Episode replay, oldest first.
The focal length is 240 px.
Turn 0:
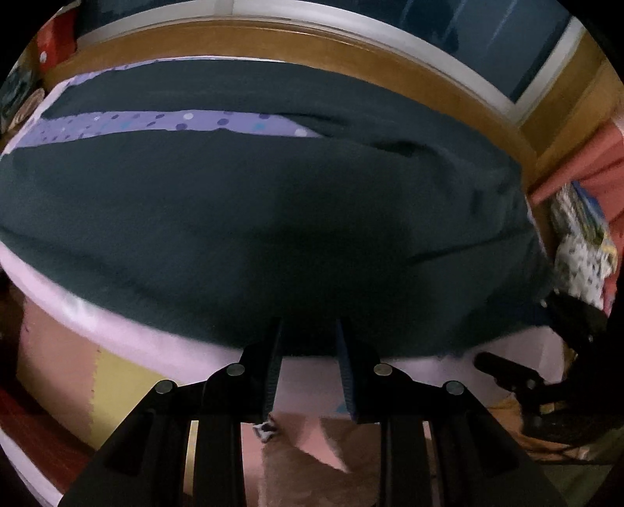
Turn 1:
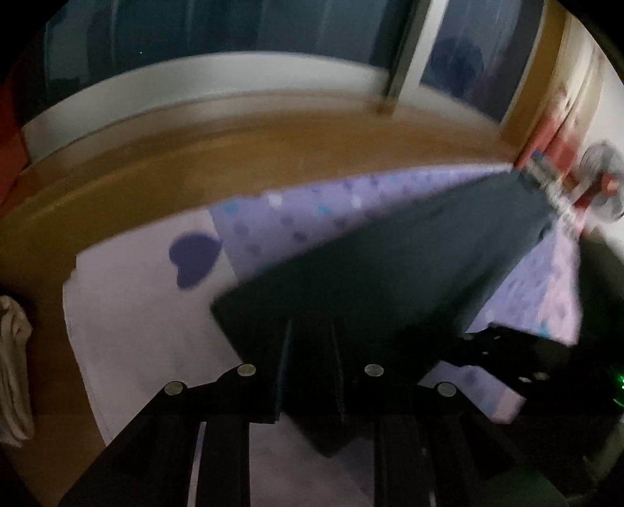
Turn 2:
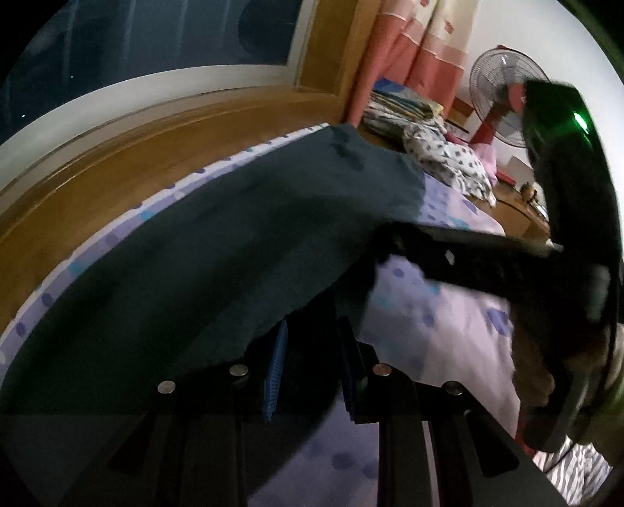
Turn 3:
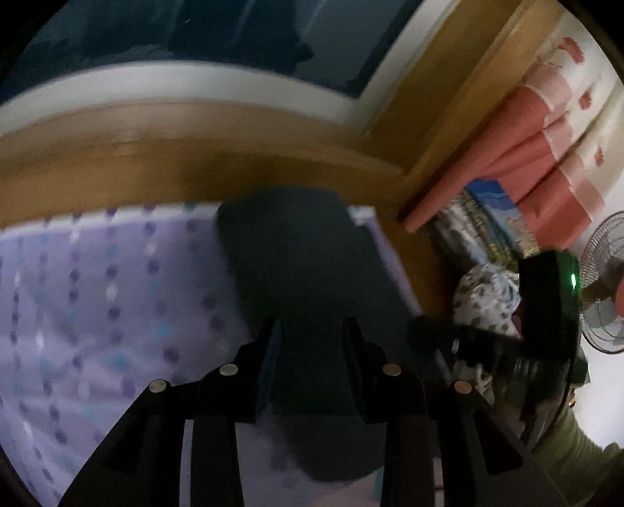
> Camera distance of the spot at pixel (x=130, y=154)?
14.6 cm
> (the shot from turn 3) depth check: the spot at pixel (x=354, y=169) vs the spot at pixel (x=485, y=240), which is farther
The spot at pixel (x=485, y=240)
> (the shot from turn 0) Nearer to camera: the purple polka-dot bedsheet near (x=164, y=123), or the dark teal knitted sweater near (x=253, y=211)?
The dark teal knitted sweater
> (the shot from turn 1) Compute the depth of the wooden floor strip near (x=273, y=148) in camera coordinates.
18.2 cm
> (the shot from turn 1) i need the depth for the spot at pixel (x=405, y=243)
20.5 cm
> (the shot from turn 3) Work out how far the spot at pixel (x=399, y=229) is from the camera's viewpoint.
36.6 cm
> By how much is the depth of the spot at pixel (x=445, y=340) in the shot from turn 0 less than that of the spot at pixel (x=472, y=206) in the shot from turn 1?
13.4 cm
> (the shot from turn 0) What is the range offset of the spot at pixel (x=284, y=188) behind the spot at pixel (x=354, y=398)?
10.1 cm
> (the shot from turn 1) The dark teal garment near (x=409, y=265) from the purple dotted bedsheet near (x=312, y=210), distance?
9.6 cm
